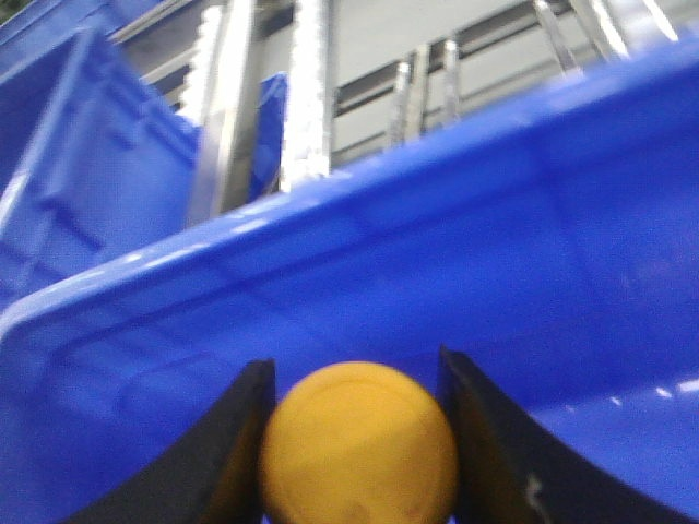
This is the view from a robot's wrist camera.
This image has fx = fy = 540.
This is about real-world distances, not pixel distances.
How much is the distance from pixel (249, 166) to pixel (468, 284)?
37.1 centimeters
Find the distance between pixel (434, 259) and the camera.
24.1 centimeters
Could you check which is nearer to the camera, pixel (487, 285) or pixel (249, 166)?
pixel (487, 285)
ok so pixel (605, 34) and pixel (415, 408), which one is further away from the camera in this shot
pixel (605, 34)
